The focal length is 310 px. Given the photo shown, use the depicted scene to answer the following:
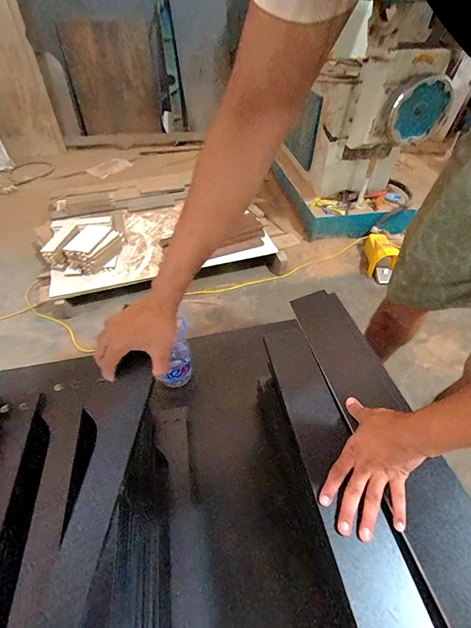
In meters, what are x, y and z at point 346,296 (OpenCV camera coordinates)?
(0.513, -0.080, 1.421)

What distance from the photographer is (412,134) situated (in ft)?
4.19

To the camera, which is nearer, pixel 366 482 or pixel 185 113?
pixel 366 482

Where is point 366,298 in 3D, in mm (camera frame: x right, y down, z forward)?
(602, -72, 1406)

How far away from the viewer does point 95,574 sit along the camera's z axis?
57.7 centimetres

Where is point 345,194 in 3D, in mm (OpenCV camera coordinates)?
(587, -635, 1634)

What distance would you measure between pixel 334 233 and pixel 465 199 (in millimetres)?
1210

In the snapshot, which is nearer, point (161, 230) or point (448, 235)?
point (448, 235)

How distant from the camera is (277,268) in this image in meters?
1.43

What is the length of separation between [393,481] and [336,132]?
59.80 inches

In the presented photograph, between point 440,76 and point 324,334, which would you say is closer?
point 324,334

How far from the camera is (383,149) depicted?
1499 mm

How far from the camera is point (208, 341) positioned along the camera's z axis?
1025 millimetres

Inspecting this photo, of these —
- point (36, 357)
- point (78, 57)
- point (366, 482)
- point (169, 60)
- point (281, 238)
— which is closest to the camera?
point (366, 482)

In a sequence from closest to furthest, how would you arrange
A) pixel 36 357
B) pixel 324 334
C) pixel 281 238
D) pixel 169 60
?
pixel 324 334, pixel 36 357, pixel 281 238, pixel 169 60

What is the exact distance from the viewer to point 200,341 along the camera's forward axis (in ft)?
3.37

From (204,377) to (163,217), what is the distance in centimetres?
98.2

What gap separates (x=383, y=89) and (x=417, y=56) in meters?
0.14

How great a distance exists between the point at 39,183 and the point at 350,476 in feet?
8.99

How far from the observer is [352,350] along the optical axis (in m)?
0.66

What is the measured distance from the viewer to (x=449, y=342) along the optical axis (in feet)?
3.95

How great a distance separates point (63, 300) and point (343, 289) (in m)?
1.23

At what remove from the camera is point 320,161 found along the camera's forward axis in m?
1.56
